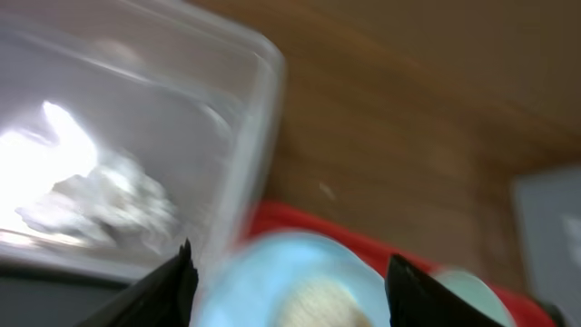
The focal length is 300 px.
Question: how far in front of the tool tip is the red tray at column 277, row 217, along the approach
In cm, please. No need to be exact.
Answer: 16 centimeters

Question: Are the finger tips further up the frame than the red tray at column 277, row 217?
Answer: no

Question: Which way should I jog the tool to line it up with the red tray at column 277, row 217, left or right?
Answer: left

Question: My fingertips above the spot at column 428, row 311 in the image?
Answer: yes

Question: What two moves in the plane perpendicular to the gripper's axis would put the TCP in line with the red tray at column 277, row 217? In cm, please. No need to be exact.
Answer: left by 1 centimeter, down by 10 centimeters

